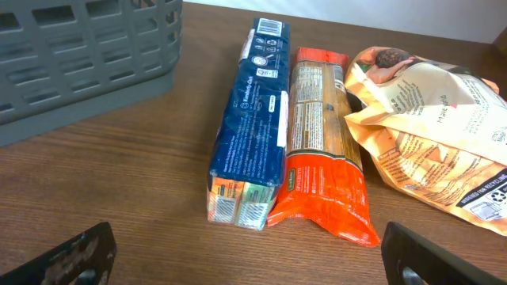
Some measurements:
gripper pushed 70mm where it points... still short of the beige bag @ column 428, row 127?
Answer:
yes
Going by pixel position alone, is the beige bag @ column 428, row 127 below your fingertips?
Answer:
no
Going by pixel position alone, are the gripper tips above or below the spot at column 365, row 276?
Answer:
above
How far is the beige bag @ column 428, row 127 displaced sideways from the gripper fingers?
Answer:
148mm right
